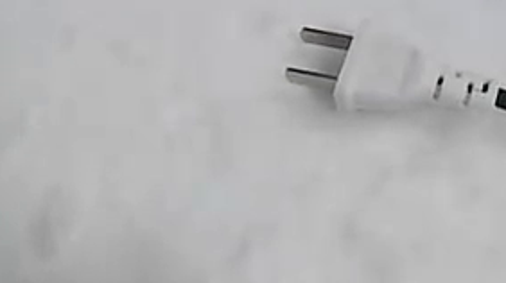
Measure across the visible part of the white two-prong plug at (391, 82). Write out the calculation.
Physical span ≈ 1.6 cm
Edge pixels: (389, 110), (395, 40)
Span in the image = √((395 - 389)² + (110 - 40)²) = 70 px
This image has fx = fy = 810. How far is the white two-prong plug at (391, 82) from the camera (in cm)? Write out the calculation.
Distance from the camera = focal length · physical span / span in the image = 810 · 1.6 / 70 = 18.5 cm
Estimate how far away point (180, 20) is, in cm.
20.2
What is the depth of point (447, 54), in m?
0.19
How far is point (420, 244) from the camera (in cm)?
17.8
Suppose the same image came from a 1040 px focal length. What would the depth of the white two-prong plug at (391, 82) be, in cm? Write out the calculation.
Distance from the camera = focal length · physical span / span in the image = 1040 · 1.6 / 70 = 23.8 cm
